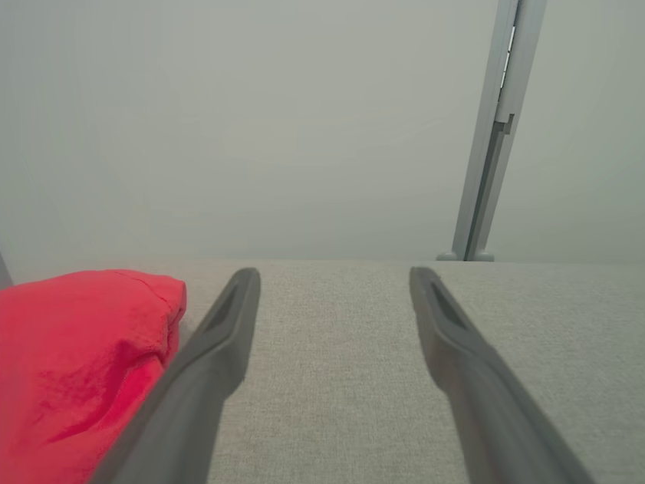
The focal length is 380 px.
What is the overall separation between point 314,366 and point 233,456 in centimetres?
8.0

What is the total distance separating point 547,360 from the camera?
10.84 inches

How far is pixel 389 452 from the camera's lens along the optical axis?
21.6 cm

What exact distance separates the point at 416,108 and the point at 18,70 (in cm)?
63.9

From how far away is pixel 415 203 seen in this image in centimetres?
69.3

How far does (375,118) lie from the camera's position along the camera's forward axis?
620 millimetres

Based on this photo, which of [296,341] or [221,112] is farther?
[221,112]

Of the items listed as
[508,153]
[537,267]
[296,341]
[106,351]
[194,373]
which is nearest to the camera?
[194,373]

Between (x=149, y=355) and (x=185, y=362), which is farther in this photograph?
(x=149, y=355)

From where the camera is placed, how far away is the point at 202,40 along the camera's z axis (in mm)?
570

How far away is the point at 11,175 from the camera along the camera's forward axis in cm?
67.6

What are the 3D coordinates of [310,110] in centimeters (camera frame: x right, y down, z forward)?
(-2.0, -21.6, 61.6)

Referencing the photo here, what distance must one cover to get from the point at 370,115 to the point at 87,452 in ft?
1.854

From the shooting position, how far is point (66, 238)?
73.8 centimetres

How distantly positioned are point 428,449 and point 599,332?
197mm

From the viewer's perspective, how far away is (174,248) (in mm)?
747

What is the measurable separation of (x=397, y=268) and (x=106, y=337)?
28.0cm

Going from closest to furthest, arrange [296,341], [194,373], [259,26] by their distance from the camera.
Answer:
[194,373], [296,341], [259,26]

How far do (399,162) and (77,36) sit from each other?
0.545 m

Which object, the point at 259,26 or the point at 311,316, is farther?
the point at 259,26

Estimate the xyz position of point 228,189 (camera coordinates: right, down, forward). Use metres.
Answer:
(-0.168, -0.094, 0.685)

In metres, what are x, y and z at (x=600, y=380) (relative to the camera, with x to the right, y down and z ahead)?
(0.195, 0.098, 0.258)

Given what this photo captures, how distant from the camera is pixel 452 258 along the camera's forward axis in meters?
0.745
